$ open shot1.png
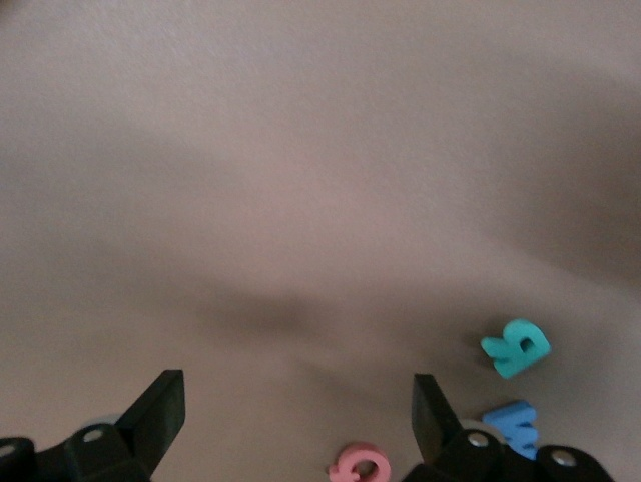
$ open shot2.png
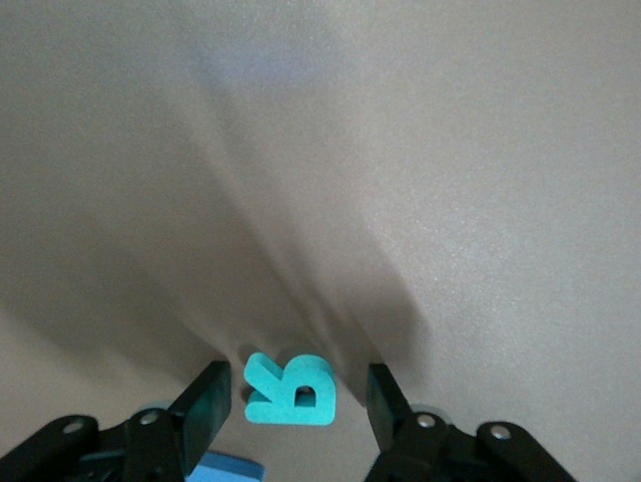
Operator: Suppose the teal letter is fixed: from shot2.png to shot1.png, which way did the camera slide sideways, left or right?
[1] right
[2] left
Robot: 2
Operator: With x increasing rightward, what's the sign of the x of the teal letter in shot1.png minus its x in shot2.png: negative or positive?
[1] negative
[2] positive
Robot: 2
